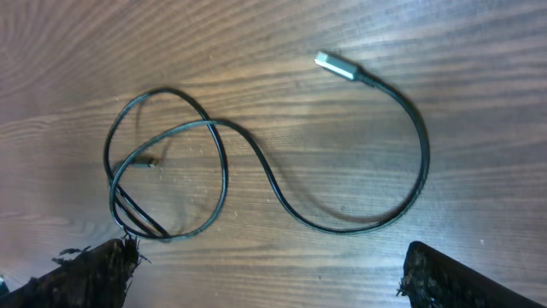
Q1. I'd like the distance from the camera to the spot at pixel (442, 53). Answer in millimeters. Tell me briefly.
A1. 161 millimeters or so.

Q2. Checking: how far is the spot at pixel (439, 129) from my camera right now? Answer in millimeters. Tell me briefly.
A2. Somewhere near 174 millimeters.

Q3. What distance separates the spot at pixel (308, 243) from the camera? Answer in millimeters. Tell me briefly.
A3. The depth is 246 millimeters.

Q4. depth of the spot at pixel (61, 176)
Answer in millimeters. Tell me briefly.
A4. Its depth is about 403 millimeters.

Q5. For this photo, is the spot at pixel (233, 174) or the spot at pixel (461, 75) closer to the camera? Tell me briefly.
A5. Going with the spot at pixel (461, 75).

